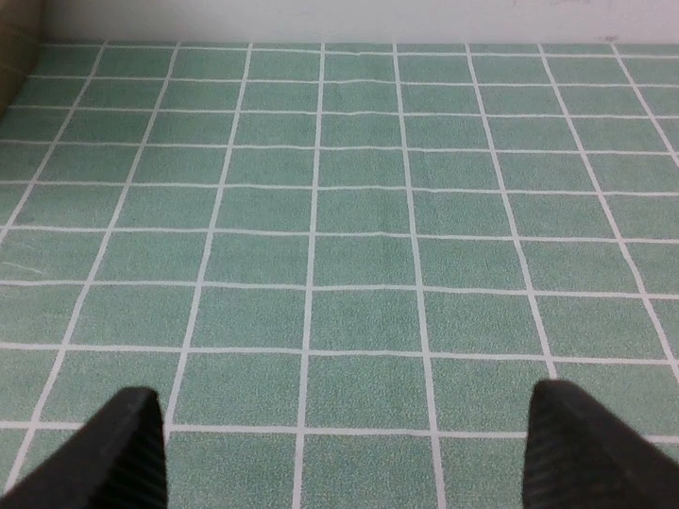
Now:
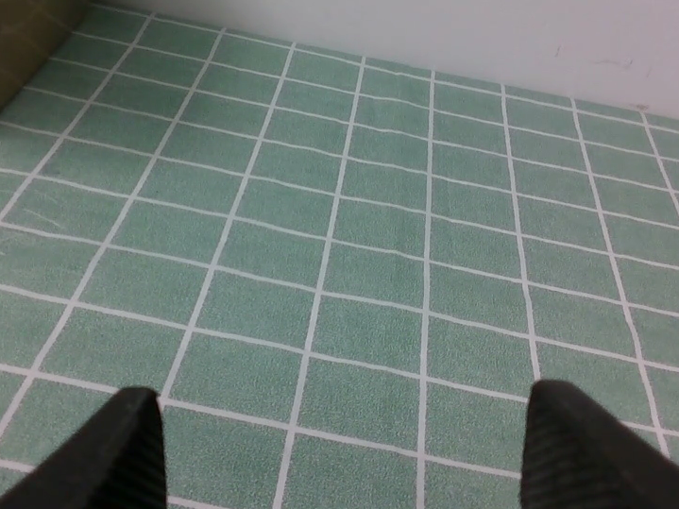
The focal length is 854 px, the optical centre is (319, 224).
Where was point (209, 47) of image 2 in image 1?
[166, 65]
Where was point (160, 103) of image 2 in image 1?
[125, 130]
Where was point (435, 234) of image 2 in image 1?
[419, 207]
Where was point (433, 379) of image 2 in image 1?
[437, 353]
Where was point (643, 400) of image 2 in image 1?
[652, 334]
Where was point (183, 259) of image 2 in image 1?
[169, 281]
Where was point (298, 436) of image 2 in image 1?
[308, 437]
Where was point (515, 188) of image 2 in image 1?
[493, 145]
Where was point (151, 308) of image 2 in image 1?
[143, 337]
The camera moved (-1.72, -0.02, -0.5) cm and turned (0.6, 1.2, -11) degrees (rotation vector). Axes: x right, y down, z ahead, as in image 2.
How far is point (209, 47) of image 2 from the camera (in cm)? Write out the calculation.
In image 1: (166, 65)
Lens distortion: small
Without the rotation = (166, 65) rotated by (-0.6, -1.2, 11) degrees = (180, 46)
Shift in x = 180 - 209 = -29 px
Pixels from centre = 180 - 319 = -139 px
Depth = (focal length · move right - pixels from centre · move ahead) / shift = (854 · (-1.72) - (-139) · (-0.5)) / (-29) = (-1468.88 - 69.5) / (-29) = -1538.38 / (-29) = 53.0 cm
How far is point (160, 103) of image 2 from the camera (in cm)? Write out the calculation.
In image 1: (125, 130)
Lens distortion: small
Without the rotation = (125, 130) rotated by (-0.6, -1.2, 11) degrees = (127, 101)
Shift in x = 127 - 160 = -33 px
Pixels from centre = 127 - 319 = -192 px
Depth = (focal length · move right - pixels from centre · move ahead) / shift = (854 · (-1.72) - (-192) · (-0.5)) / (-33) = (-1468.88 - 96) / (-33) = -1564.88 / (-33) = 47.4 cm
